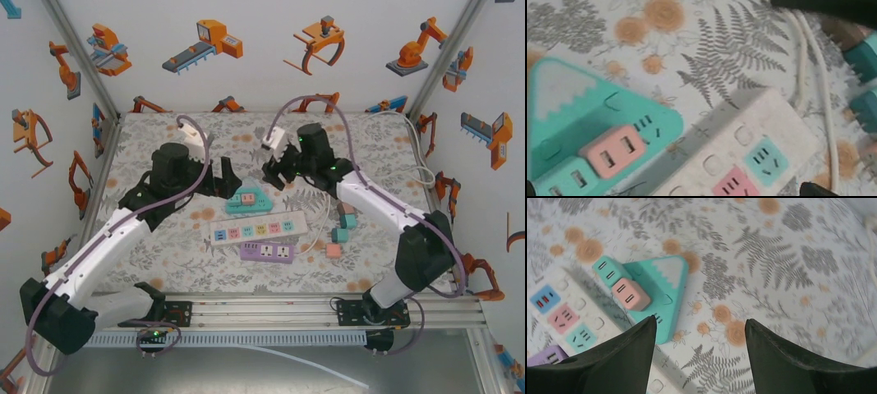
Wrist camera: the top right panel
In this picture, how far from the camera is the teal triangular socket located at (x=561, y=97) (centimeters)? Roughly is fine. 34 centimeters
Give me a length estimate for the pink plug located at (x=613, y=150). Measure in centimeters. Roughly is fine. 4 centimeters
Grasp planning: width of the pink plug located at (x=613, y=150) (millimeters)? 28 millimeters
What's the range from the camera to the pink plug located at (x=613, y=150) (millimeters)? 301 millimeters
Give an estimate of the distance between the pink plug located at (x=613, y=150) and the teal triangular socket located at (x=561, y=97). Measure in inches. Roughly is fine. 3 inches
